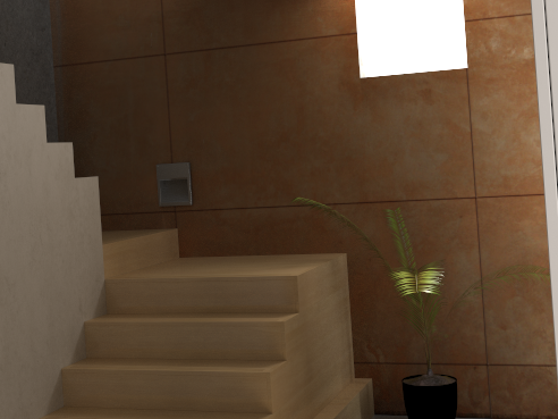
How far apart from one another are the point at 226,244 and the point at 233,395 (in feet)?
5.53

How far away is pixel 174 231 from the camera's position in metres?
6.14

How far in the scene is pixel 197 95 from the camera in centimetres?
609

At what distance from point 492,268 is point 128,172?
89.1 inches

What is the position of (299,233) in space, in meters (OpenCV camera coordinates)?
(0.12, 0.14, 5.96)

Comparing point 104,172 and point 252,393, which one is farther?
point 104,172

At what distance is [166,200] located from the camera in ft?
20.3

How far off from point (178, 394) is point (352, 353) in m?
1.54

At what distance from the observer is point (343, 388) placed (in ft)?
18.6

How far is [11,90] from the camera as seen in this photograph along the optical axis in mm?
4460

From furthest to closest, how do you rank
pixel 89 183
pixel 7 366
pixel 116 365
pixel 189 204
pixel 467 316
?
pixel 189 204 > pixel 467 316 > pixel 89 183 > pixel 116 365 > pixel 7 366

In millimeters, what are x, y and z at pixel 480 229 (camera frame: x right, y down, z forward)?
(1099, 108, 5647)

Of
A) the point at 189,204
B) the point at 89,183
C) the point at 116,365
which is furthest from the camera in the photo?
the point at 189,204

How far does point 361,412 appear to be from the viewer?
5603 mm

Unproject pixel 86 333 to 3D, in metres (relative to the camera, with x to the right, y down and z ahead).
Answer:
(-0.96, 0.62, 5.02)

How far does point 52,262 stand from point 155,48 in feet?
6.26

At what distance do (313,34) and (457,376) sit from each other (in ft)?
6.86

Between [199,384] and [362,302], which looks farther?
[362,302]

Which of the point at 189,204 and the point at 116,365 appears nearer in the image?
the point at 116,365

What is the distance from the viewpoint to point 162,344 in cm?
490

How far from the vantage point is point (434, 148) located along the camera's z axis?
5690 mm

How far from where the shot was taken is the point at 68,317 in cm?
488

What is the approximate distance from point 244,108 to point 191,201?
66 centimetres
